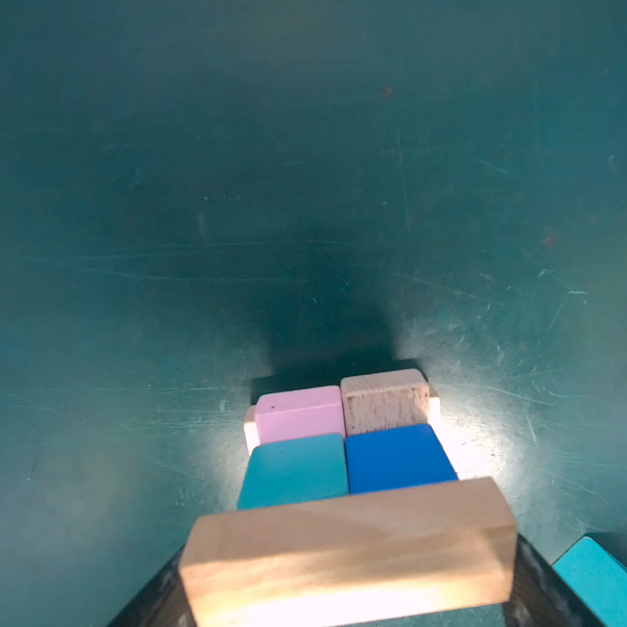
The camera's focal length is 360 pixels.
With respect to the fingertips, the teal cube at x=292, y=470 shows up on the left side of the frame.
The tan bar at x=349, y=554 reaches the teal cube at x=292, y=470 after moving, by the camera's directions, 1.7 centimeters left, 0.6 centimeters up and 3.1 centimeters forward.
